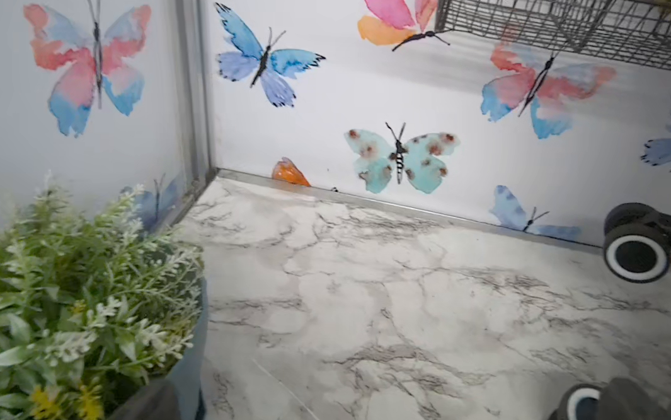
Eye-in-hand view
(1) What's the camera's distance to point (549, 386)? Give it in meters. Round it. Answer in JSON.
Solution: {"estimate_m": 0.38}
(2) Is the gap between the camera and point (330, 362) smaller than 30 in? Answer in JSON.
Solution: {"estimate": true}
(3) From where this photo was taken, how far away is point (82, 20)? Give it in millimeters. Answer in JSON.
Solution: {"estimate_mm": 400}
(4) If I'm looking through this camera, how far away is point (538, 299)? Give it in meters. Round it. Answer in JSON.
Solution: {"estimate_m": 0.46}
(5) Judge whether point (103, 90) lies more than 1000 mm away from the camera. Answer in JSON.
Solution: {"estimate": false}
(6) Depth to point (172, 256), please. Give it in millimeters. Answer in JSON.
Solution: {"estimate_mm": 285}
